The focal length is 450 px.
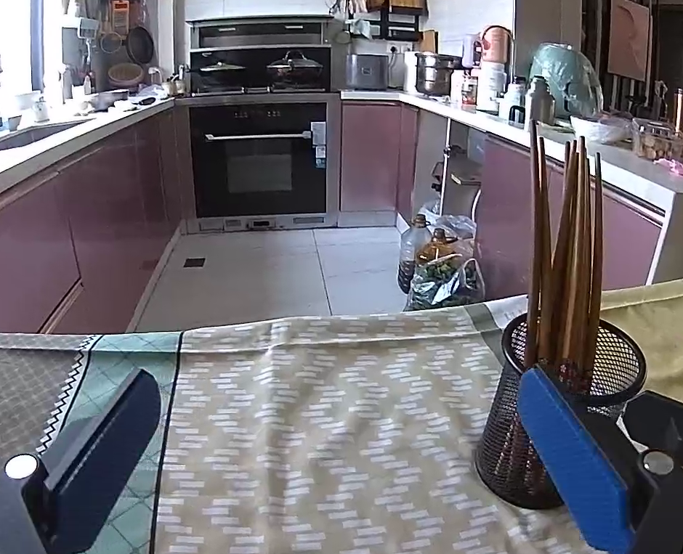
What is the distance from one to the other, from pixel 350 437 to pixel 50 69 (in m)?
2.420

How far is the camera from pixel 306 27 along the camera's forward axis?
2.491 metres

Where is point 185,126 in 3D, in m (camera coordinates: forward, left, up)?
(2.229, 0.849, 0.807)

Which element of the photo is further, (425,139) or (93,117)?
(425,139)

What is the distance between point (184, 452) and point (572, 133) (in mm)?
1294

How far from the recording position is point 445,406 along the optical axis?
1.064 ft

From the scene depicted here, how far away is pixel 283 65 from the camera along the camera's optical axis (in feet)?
7.505

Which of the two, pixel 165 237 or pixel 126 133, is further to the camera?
pixel 165 237

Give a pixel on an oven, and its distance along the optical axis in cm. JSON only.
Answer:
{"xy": [263, 160], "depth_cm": 239.9}

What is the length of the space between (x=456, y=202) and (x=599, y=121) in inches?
34.93

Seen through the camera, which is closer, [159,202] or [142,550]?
[142,550]

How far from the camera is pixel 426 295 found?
148.7 centimetres

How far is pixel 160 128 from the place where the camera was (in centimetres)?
207.6

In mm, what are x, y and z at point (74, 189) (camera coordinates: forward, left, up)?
(1071, 745, 233)

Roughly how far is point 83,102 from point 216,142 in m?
0.793

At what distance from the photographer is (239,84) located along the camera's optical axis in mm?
2350

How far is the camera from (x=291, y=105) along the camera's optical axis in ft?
7.459

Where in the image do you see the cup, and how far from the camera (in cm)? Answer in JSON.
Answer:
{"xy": [514, 447], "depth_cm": 23.4}

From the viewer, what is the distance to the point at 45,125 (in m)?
1.423
